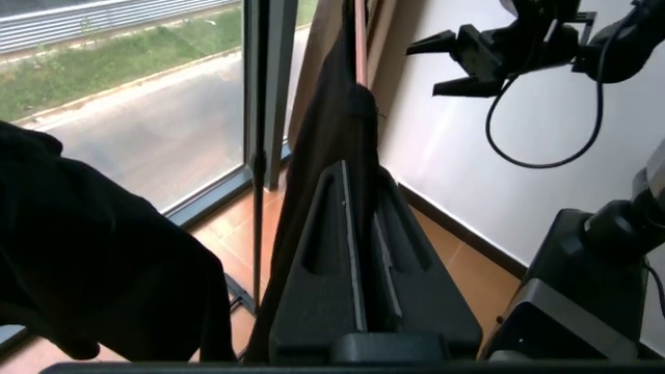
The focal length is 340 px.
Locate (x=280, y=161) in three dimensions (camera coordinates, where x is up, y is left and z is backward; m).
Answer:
(0.128, 0.233, -1.649)

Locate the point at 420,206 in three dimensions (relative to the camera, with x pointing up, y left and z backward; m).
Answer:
(-0.097, -0.484, -1.770)

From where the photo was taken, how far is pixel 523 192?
1.397 meters

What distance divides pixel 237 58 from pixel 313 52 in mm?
303

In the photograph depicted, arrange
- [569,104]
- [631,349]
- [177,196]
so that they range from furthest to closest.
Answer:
[177,196]
[569,104]
[631,349]

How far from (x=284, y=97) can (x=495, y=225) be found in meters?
1.117

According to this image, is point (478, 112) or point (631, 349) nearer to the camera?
point (631, 349)

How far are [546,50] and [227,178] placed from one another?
148.4cm

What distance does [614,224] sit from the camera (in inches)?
20.28

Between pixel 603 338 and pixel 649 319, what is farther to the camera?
pixel 649 319

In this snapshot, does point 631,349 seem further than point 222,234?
No

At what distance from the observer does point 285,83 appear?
1.314 meters

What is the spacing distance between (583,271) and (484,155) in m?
0.961

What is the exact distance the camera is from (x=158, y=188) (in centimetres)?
143.5

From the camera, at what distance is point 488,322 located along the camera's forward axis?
55.77 inches

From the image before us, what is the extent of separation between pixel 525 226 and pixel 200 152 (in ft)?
4.819

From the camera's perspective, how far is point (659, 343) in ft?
4.396

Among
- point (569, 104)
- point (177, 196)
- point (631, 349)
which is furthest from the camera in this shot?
point (177, 196)

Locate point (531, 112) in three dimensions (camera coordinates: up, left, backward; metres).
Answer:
(0.272, -0.737, -1.211)

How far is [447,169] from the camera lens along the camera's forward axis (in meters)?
1.568

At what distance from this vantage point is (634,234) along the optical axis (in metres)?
0.499

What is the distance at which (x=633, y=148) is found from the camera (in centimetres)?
108.2

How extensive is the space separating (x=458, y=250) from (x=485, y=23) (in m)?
1.030
